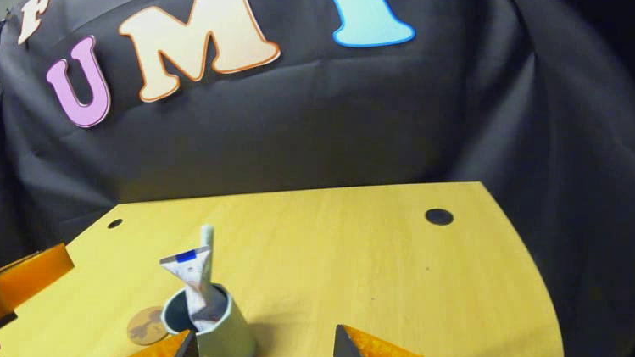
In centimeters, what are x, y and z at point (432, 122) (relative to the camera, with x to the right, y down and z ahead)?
(26.5, -15.0, 57.1)

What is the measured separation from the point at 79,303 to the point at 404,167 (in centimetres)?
77.3

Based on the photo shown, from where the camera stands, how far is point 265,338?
0.264 m

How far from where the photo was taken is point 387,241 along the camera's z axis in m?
0.419

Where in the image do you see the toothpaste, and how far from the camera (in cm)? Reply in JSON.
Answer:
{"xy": [192, 276], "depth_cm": 21.0}

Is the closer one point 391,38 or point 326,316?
point 326,316

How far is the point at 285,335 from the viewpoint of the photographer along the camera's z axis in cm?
26.8

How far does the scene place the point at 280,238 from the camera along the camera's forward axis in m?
0.465

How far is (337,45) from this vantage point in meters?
0.519

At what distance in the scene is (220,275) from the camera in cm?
38.6

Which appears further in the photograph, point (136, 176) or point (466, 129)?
point (136, 176)

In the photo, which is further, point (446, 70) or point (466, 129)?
point (466, 129)

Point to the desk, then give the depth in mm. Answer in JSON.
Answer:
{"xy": [364, 271], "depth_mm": 360}

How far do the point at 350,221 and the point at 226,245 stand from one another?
233 millimetres

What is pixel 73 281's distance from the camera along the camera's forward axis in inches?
14.39

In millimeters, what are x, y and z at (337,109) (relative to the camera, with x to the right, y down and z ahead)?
(49, -170, 578)

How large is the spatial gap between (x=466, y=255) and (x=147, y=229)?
26.35 inches

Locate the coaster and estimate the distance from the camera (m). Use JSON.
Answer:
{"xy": [146, 324], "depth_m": 0.281}

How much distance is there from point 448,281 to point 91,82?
0.945 m

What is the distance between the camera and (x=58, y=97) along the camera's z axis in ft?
1.720

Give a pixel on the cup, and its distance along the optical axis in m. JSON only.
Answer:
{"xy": [222, 334], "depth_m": 0.196}
